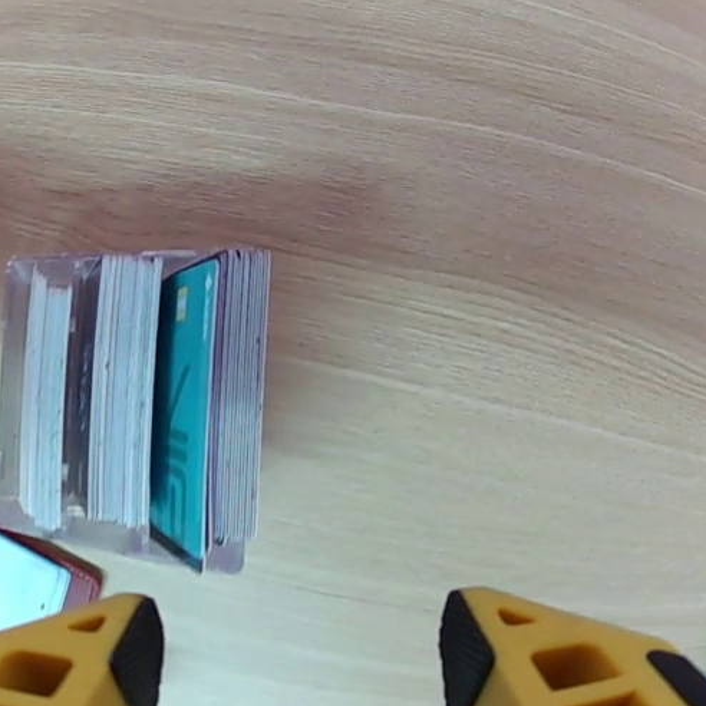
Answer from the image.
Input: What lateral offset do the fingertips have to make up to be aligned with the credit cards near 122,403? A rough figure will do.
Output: 0.06 m left
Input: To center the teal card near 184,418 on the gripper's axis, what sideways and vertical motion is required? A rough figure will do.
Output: 0.03 m left; 0.02 m down
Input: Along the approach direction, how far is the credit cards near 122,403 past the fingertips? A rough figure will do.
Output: 0.09 m
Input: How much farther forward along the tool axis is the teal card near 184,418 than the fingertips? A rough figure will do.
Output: 0.09 m
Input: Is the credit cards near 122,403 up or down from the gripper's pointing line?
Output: down
